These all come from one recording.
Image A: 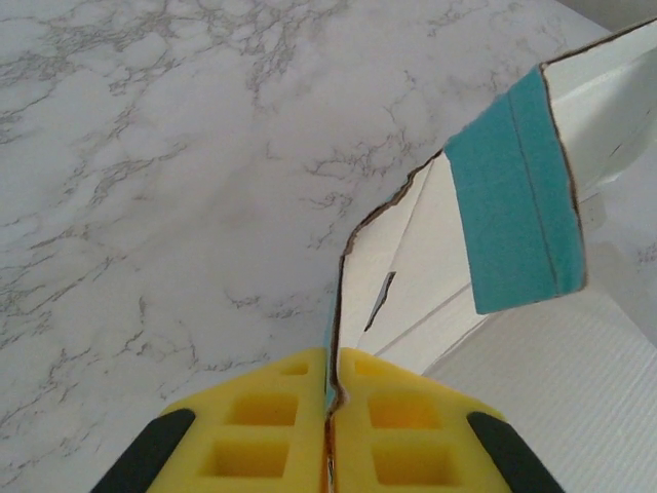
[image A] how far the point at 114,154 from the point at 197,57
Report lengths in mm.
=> 103 millimeters
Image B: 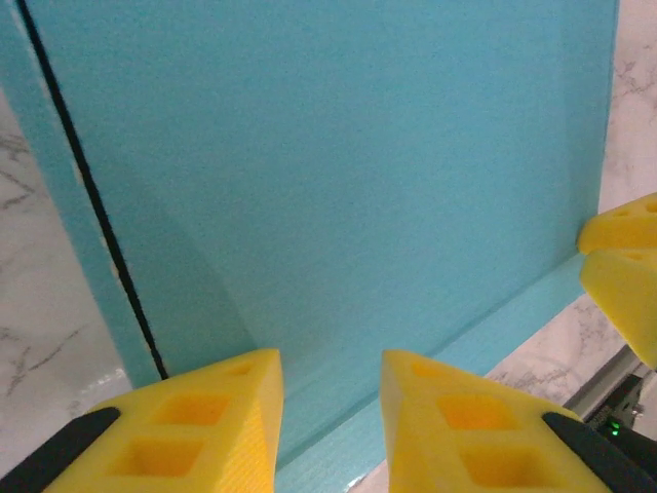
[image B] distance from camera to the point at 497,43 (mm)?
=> 112 millimeters
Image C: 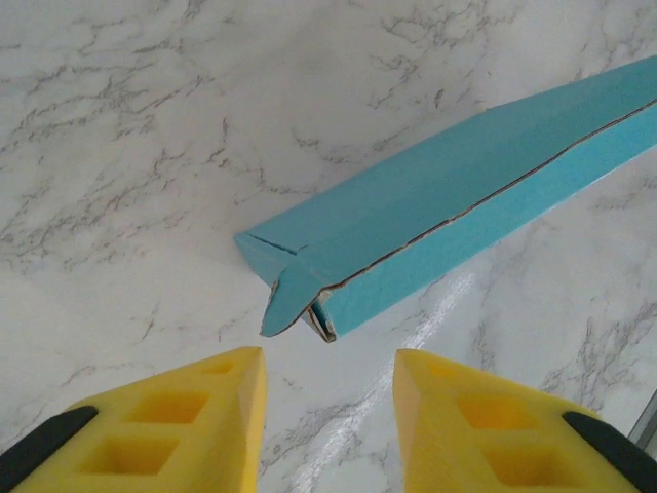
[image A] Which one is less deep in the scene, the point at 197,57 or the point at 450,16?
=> the point at 197,57
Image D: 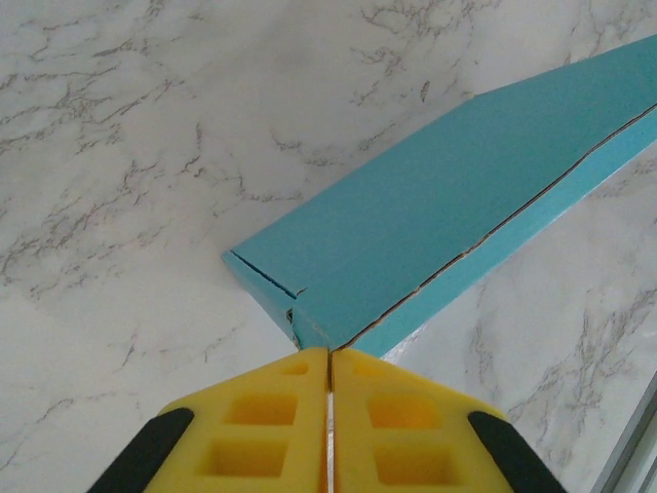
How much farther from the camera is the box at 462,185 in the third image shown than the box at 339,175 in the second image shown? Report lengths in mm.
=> 45 millimeters
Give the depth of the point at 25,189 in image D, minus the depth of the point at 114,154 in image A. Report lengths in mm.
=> -38 millimeters
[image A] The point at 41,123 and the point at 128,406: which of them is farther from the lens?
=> the point at 41,123
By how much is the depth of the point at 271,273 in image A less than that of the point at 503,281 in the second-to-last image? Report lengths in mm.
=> 72 millimeters
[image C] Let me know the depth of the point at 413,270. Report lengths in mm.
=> 121 millimeters
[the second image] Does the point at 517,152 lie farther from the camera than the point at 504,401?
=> yes
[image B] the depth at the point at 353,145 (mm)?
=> 92 millimeters
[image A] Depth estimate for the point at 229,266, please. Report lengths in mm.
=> 221 millimeters
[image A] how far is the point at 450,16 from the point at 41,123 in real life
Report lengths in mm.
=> 368 millimeters
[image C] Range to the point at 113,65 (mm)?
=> 223 millimeters
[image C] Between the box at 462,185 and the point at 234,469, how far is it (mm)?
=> 109 millimeters
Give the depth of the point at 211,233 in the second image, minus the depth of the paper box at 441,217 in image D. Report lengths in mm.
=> -52 millimeters
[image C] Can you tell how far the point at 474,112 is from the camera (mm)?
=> 290 millimeters
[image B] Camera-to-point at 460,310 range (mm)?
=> 143 millimeters
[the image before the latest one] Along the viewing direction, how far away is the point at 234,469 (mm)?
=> 69 millimeters
